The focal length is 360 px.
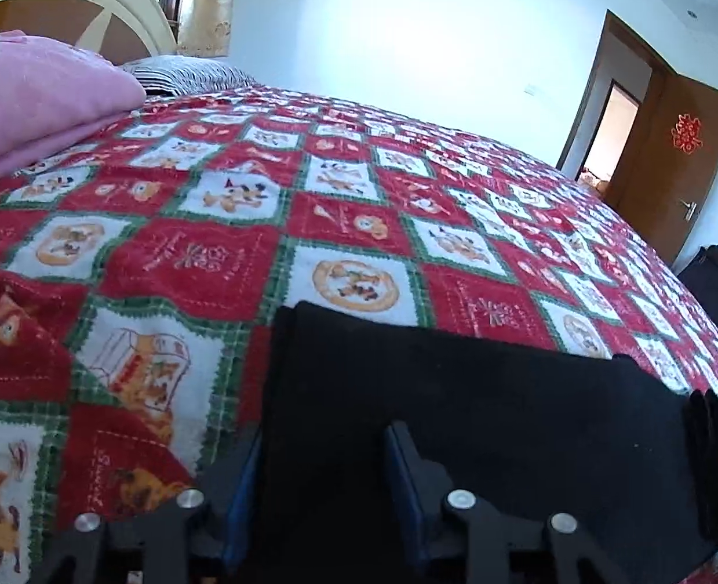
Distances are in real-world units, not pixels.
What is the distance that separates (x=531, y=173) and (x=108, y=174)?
1066 mm

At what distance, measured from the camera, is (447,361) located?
0.144m

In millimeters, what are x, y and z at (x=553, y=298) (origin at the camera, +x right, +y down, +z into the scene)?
(172, 0, 281)

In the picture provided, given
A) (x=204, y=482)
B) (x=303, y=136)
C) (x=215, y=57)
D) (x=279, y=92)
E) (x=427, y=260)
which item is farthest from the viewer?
(x=215, y=57)

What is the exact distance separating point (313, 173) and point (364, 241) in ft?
0.512

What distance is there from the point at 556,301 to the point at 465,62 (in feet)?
7.567

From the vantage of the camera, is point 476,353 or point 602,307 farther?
point 602,307

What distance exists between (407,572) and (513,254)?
31.5cm

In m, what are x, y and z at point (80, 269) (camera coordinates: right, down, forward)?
(-0.158, -0.019, 0.158)

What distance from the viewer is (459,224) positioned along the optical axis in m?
0.350

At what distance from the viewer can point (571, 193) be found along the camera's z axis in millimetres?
968

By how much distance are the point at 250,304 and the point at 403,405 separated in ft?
0.308

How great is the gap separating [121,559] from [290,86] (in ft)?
7.891

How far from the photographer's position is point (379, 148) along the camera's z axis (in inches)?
21.20

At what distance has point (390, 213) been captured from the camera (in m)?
0.320

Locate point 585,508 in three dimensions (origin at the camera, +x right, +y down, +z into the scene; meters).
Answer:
(0.104, 0.089, 0.111)

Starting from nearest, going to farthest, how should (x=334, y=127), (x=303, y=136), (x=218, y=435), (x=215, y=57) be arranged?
(x=218, y=435)
(x=303, y=136)
(x=334, y=127)
(x=215, y=57)

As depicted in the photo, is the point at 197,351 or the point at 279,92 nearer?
the point at 197,351

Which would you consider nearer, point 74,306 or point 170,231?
point 74,306

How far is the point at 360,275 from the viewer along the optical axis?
218 mm

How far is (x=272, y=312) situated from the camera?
174 millimetres

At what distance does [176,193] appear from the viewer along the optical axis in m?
0.254

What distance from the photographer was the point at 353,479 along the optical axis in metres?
0.101
